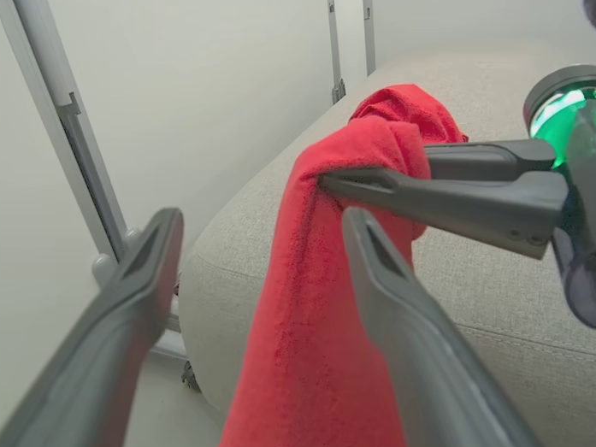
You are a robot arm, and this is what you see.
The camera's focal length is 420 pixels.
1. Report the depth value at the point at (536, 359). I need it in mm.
326 mm
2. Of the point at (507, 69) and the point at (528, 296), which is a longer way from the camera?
the point at (507, 69)
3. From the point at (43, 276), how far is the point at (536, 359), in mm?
619 mm
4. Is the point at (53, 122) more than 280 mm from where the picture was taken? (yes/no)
yes
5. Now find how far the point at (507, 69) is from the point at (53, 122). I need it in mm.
802 mm
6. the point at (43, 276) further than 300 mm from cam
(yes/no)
yes
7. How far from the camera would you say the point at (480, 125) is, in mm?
582 mm
